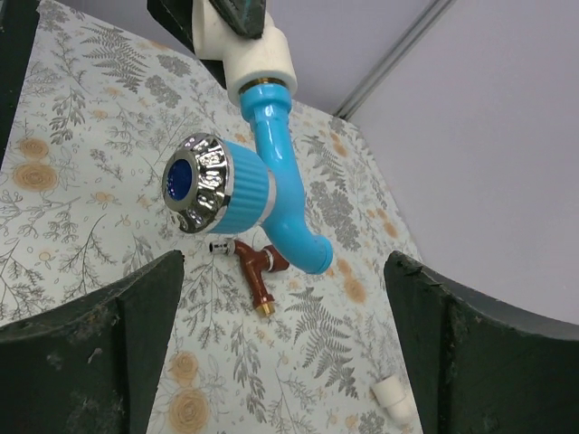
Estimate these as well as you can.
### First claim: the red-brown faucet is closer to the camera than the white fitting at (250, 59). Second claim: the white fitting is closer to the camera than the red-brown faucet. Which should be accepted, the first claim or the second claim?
the second claim

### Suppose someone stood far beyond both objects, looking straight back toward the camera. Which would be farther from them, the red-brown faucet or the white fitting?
the white fitting

